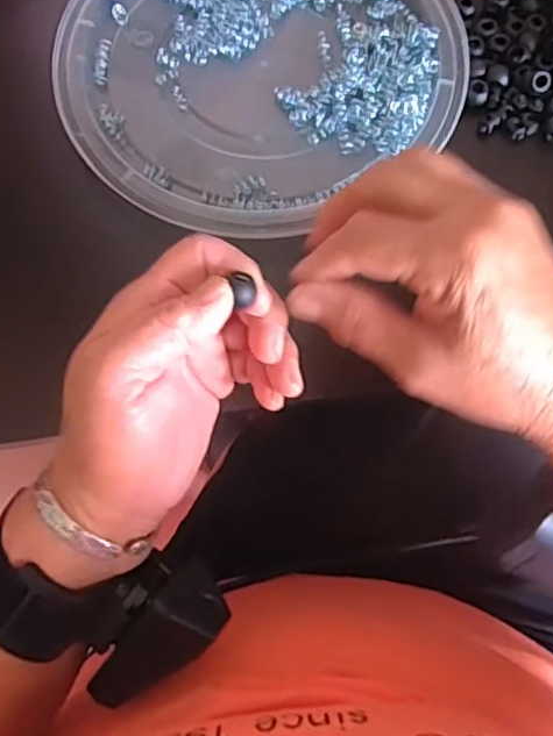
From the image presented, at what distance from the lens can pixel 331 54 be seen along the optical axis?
378 mm

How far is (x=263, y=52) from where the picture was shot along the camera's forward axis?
384 millimetres

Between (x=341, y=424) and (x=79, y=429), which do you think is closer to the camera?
(x=79, y=429)

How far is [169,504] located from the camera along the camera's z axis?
0.29 m

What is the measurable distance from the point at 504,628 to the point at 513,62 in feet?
1.06

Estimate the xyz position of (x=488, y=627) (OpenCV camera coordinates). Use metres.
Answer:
(0.117, 0.140, 0.383)

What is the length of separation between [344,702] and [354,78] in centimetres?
31.3

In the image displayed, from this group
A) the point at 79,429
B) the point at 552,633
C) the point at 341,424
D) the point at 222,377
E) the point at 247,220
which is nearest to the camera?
the point at 79,429

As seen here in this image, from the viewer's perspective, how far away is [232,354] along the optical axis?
31.2 cm

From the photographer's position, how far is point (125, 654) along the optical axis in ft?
1.00

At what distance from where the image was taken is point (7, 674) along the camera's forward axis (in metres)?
0.28

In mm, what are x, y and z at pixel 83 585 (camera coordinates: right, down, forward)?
(-77, 85, 283)

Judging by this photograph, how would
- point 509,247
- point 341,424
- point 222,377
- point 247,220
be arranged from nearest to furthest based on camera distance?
point 509,247, point 222,377, point 247,220, point 341,424

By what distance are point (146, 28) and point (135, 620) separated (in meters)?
0.33

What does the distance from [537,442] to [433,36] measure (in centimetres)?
25.7

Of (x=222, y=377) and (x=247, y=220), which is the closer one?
(x=222, y=377)

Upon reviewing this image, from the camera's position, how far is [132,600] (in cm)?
29.5

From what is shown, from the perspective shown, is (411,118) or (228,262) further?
(411,118)

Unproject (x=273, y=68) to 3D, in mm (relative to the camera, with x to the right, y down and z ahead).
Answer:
(-2, -183, 382)

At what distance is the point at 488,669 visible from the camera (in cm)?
36.2

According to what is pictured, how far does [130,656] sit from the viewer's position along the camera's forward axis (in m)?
0.30

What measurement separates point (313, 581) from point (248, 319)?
0.19 metres
